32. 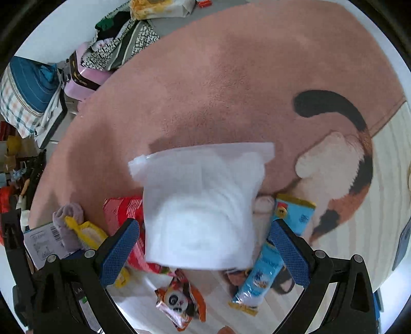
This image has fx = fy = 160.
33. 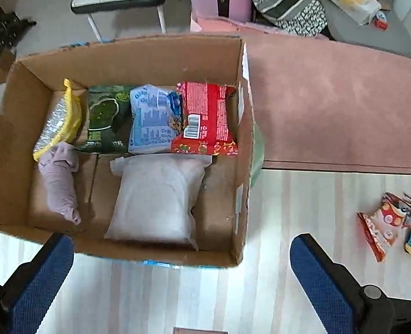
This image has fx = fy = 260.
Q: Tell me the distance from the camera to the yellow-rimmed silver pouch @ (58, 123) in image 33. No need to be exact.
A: 343 millimetres
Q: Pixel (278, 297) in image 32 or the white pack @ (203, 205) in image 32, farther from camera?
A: pixel (278, 297) in image 32
